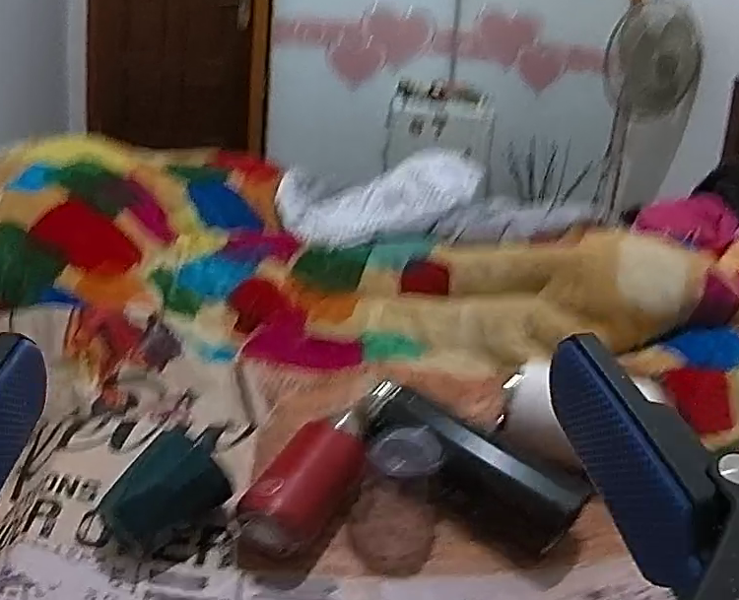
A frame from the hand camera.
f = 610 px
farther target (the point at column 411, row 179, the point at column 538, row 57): the point at column 538, row 57
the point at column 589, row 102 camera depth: 2.28 metres
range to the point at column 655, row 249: 0.89 metres
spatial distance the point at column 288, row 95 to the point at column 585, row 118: 1.22 metres
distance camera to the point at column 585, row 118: 2.31 metres
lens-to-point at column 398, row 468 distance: 0.41 metres
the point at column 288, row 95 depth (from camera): 2.20 metres
